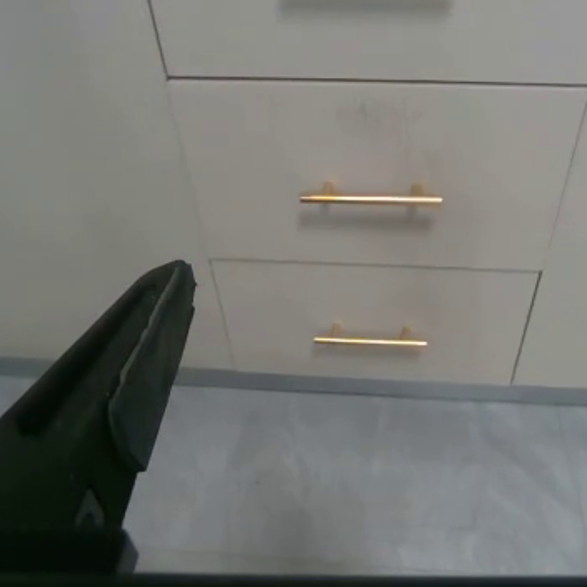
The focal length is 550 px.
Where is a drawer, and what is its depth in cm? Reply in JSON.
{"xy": [285, 301], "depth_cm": 72.3}
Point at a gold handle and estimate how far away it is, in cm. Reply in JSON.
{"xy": [419, 197], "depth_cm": 60.4}
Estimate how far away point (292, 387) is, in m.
0.881
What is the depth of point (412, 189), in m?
0.598
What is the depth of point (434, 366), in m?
0.805
